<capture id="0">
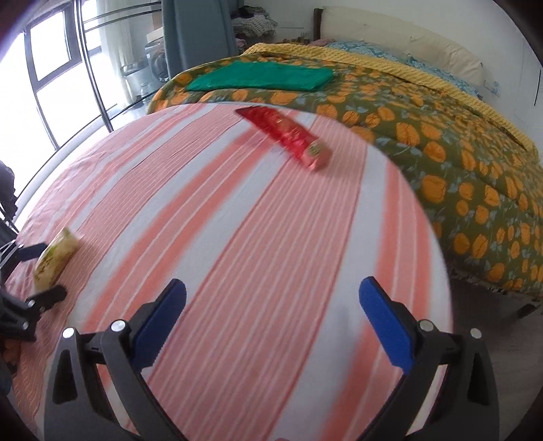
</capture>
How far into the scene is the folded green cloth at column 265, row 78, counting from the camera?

About 418 mm.

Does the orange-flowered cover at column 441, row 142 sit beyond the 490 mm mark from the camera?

No.

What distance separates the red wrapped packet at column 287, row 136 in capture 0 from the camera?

About 216 mm.

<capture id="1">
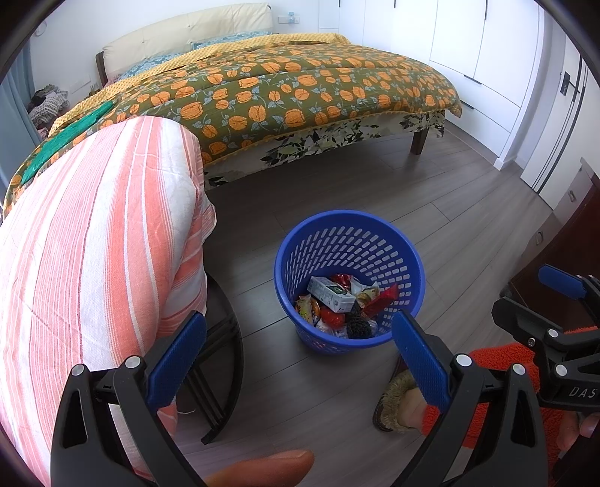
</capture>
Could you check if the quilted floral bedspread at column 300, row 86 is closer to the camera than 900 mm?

Yes.

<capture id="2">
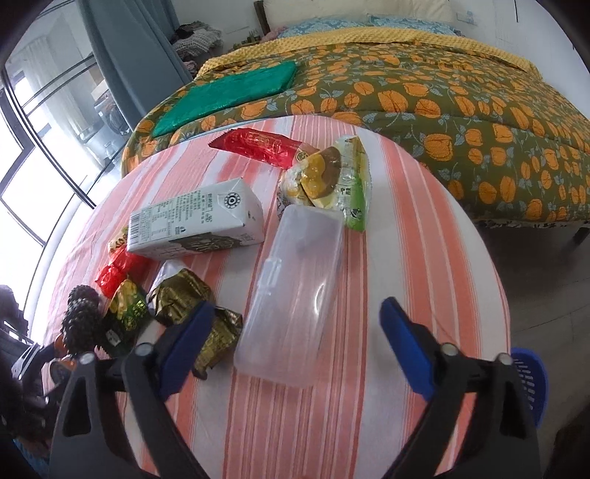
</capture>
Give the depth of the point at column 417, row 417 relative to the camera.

About 90 mm.

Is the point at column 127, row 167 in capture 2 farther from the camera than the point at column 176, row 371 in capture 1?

Yes.

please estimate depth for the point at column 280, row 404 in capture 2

About 116 mm.

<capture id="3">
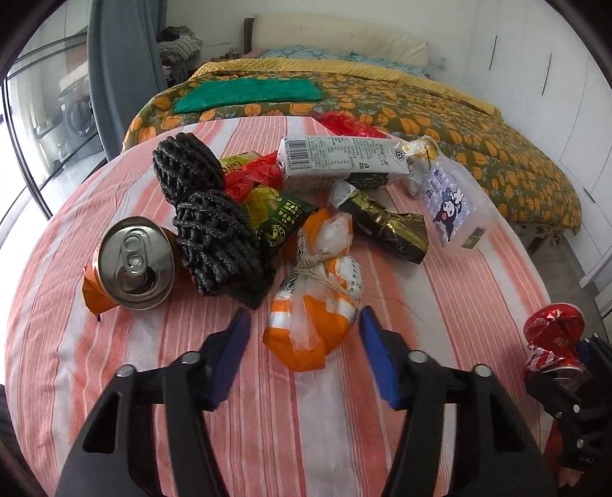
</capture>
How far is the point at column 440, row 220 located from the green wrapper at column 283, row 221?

About 143 mm.

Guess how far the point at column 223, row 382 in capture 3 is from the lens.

About 72 mm.

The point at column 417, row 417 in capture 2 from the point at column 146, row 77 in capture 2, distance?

About 1971 mm.

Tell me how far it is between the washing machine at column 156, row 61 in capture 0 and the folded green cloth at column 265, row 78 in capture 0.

About 2297 mm.

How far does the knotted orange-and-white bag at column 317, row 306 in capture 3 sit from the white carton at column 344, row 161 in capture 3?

About 131 mm.

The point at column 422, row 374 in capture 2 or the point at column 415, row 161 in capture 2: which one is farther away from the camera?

The point at column 415, row 161 in capture 2.

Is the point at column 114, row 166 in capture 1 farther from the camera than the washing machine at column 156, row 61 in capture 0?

No.

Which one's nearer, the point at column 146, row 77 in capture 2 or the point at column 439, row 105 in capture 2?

The point at column 439, row 105 in capture 2.

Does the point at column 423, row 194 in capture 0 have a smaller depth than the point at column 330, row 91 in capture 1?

Yes.

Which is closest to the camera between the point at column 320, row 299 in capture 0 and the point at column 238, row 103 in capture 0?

The point at column 320, row 299 in capture 0.

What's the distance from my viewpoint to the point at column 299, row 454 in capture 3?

About 89 mm.

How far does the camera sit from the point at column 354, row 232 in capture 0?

About 163 mm.

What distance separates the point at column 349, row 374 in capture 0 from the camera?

About 97 mm.

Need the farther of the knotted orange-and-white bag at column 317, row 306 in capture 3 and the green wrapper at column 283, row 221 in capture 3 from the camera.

The green wrapper.

